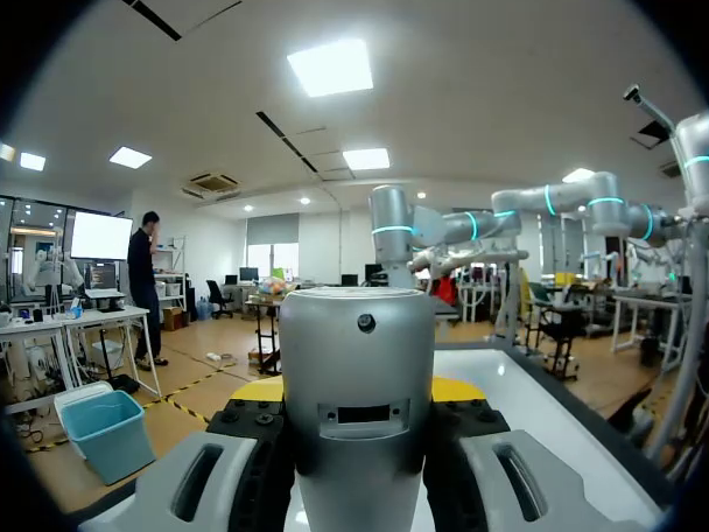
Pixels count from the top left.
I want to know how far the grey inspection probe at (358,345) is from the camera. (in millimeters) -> Maybe 65 millimeters.
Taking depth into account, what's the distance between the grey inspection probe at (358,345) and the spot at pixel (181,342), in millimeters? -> 3847 millimeters
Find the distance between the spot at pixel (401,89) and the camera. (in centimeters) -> Estimated at 177.4 centimeters.
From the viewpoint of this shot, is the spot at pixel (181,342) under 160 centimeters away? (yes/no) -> No
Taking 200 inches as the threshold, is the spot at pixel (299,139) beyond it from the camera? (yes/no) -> No
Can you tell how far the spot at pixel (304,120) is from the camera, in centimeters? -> About 227.7 centimeters.
